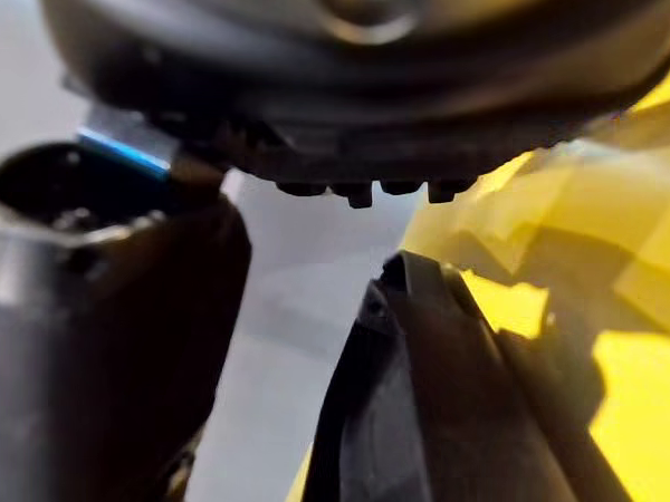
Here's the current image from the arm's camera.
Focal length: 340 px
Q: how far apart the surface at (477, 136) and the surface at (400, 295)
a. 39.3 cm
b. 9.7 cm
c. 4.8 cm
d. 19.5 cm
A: c. 4.8 cm
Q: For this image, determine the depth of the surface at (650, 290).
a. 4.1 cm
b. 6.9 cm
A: b. 6.9 cm
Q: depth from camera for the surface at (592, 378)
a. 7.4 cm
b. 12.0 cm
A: a. 7.4 cm
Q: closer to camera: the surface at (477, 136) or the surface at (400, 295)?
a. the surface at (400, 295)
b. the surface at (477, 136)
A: b. the surface at (477, 136)
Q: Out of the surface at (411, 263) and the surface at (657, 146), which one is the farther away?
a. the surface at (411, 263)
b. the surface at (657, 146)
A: a. the surface at (411, 263)
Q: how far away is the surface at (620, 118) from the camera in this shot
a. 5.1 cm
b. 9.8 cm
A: b. 9.8 cm
